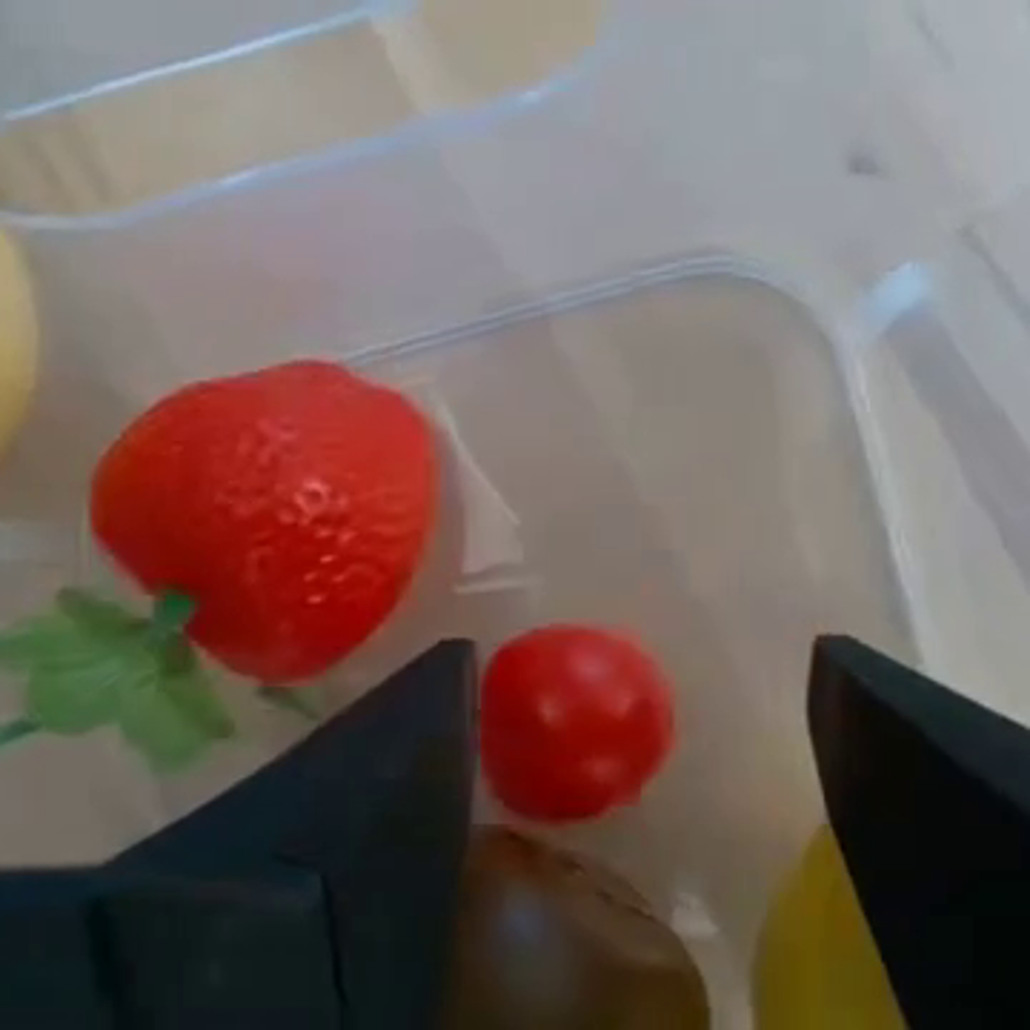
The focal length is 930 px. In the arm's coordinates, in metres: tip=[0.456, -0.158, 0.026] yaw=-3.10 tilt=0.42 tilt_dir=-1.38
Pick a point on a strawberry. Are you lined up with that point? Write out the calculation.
Strawberry: pixel (267, 516)
Going straight down, the gripper lands at: (652, 656)
Offset right in the picture: about -0.045 m
Offset up in the picture: about 0.018 m
Picture right, in the arm's axes = (cos(yaw), sin(yaw)) = (cos(-3.10), sin(-3.10)) = (-0.999, -0.042)
Picture up, in the arm's axes = (-sin(yaw), cos(yaw)) = (0.042, -0.999)
Move = offset right * picture right + offset up * picture up = -0.045 * (-0.999, -0.042) + 0.018 * (0.042, -0.999) = (0.046, -0.016) m
Goal = tip + move = (0.456, -0.158) + (0.046, -0.016) = (0.502, -0.174) m
Length of the move = sqrt(0.046^2 + (-0.016)^2) = 0.049 m
Lined up (within 0.02 m)? 0.049 >= 0.02, so no
